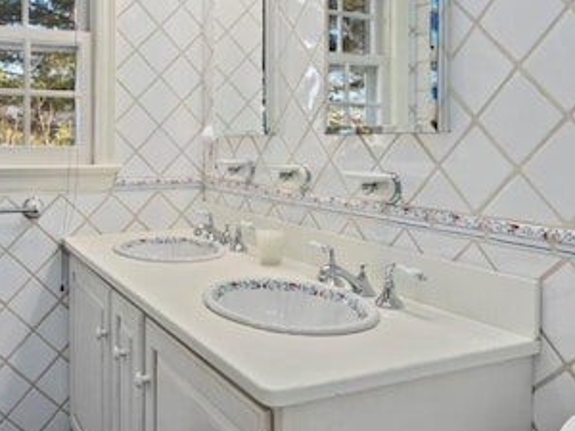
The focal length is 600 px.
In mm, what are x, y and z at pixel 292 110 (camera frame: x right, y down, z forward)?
(9, -354, 1981)

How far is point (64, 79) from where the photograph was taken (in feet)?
7.41

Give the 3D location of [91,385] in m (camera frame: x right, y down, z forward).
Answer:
(-0.66, 0.56, 1.98)

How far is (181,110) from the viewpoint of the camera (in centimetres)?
244

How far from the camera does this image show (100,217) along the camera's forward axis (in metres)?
2.31

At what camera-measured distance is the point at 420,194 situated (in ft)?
5.05

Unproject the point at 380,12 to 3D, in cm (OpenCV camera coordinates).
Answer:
(24, -54, 159)

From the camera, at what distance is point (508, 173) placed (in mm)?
1329

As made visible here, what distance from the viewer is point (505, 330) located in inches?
52.9

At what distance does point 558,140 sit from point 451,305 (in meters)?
0.44

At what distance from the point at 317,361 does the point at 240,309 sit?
1.72 ft

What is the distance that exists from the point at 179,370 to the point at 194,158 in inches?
52.4

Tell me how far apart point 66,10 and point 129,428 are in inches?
62.7

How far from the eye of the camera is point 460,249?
1.45 metres

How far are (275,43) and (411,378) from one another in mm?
1286

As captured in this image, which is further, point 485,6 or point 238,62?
point 238,62

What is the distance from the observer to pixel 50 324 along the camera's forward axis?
226cm

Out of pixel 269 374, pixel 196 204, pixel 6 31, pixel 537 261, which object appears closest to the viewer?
pixel 269 374

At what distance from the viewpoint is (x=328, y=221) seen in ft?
6.03

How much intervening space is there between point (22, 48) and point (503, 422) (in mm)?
1983

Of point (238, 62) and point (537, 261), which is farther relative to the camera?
point (238, 62)

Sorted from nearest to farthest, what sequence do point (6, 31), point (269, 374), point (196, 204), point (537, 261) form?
point (269, 374) < point (537, 261) < point (6, 31) < point (196, 204)
